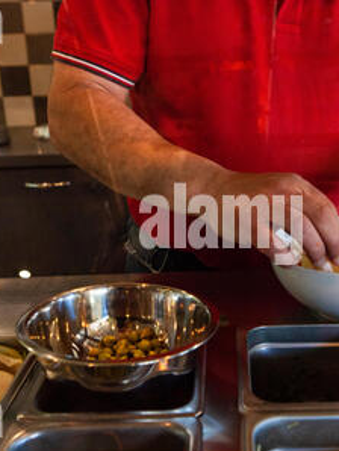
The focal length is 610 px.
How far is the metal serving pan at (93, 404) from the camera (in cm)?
73.0
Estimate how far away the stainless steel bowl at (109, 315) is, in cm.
86.3
